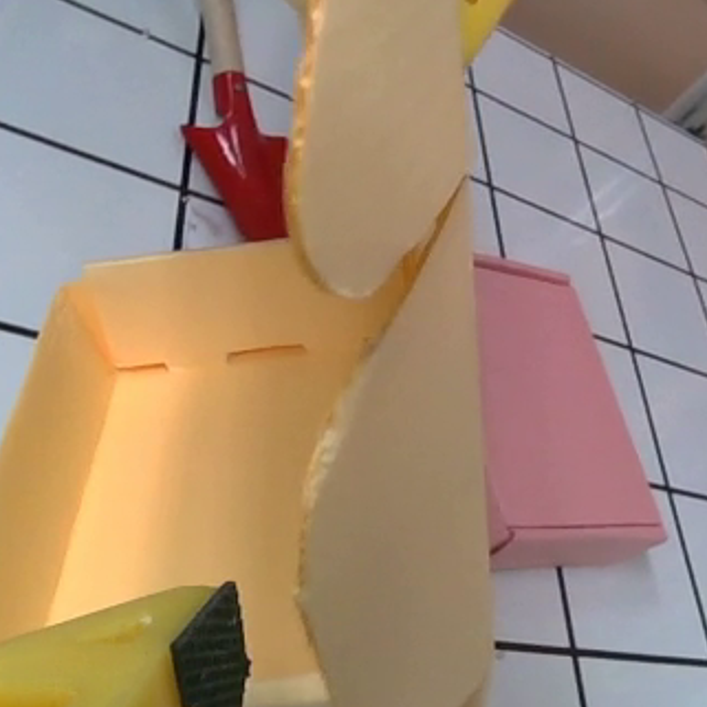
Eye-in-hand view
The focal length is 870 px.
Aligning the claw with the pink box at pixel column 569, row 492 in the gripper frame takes 4 cm to the right and 18 cm down.
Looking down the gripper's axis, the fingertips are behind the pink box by 25 cm.
